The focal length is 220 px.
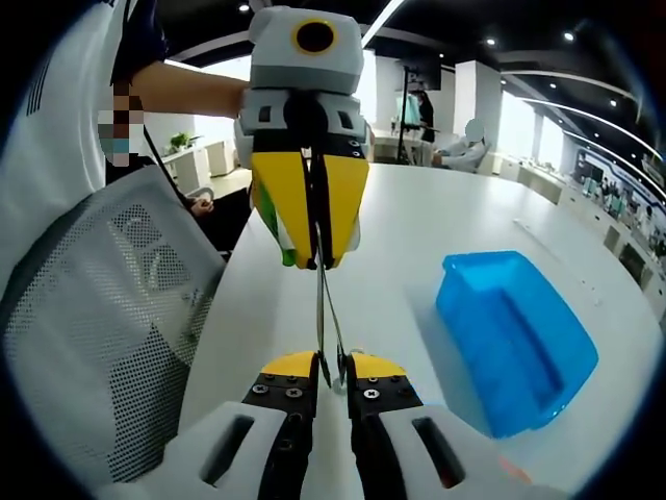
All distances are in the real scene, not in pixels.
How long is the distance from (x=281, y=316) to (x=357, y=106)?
18.4 centimetres

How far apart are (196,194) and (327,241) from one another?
1199mm

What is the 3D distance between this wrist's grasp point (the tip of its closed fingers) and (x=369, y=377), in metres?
0.048

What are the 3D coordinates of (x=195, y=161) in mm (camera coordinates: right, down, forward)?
(-2031, -1341, 2528)

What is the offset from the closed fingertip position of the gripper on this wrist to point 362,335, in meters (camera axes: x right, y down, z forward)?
(0.020, 0.008, 0.053)

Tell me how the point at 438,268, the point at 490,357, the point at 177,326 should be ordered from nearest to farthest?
1. the point at 490,357
2. the point at 177,326
3. the point at 438,268

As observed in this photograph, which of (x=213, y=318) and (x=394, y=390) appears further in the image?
(x=213, y=318)

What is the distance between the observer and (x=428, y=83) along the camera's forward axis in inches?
51.08

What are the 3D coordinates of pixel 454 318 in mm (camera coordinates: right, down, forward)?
(105, 57, 169)

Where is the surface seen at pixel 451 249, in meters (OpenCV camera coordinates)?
(0.168, -0.007, 0.288)

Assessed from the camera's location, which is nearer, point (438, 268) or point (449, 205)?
point (438, 268)

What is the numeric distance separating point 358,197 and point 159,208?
0.746 ft

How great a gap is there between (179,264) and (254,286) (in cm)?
9.4

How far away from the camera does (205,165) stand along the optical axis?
2.879 m

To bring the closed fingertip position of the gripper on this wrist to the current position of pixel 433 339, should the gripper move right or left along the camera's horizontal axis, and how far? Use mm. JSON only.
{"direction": "right", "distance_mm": 83}

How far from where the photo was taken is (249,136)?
0.093m

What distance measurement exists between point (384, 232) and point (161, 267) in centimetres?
29.9

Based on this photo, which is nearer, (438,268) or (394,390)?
(394,390)

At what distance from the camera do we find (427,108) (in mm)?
1593

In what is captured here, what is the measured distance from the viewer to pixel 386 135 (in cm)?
207.5

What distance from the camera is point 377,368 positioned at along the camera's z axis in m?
0.088

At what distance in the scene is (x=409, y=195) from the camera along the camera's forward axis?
47.1 centimetres

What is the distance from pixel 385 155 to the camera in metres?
2.496

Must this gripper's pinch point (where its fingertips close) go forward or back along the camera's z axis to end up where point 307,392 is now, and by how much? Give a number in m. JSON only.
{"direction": "back", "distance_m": 0.057}

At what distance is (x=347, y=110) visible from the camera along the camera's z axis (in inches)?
4.76

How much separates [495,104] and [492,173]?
145.3cm

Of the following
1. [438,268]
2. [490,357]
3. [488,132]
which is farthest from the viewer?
[488,132]
